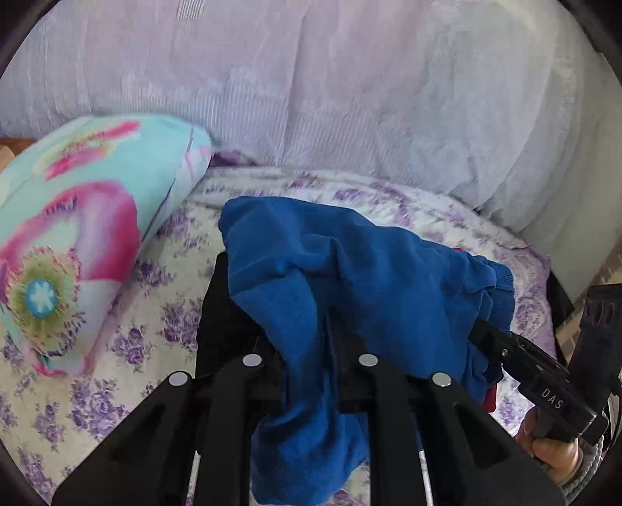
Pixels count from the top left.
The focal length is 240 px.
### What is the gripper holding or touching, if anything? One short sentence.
The gripper's black jaws are on a bunched-up piece of blue fabric.

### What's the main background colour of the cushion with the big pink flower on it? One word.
Turquoise

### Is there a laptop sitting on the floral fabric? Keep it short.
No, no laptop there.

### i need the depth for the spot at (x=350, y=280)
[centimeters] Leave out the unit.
11.9

